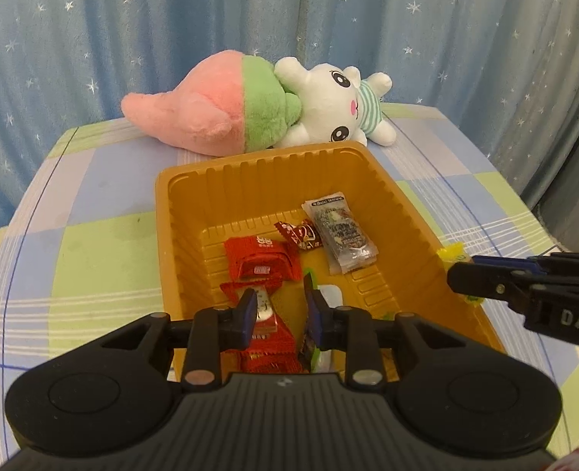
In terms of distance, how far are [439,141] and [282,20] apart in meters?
0.345

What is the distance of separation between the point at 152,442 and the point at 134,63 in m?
0.570

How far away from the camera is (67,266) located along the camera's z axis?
240 millimetres

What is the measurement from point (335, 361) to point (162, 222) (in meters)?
0.171

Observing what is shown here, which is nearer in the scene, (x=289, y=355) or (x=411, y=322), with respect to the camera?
(x=411, y=322)

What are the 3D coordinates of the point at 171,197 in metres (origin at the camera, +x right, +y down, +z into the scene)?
(-0.100, -0.032, 0.228)

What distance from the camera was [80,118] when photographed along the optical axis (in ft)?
1.434

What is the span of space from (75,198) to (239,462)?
0.391 m

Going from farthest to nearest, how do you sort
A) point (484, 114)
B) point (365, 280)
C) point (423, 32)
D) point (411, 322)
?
point (484, 114)
point (423, 32)
point (365, 280)
point (411, 322)

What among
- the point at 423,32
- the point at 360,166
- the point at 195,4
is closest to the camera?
the point at 360,166

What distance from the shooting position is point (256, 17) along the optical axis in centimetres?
35.5

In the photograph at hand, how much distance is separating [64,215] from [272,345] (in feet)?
0.998

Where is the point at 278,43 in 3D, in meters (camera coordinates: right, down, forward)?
(-0.017, -0.325, 0.408)

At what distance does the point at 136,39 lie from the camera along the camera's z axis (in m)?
0.367

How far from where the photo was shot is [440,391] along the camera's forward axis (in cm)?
5.1

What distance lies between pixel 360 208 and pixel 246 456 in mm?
271

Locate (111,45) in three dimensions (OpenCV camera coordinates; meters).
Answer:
(-0.324, -0.343, 0.358)

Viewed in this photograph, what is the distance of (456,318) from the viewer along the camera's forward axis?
19.0 cm

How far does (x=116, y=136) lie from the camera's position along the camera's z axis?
0.393 meters

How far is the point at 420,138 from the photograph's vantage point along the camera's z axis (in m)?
0.439

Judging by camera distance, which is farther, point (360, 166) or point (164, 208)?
point (360, 166)

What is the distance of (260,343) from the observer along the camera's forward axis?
0.197 m

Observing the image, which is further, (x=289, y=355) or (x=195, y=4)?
(x=195, y=4)
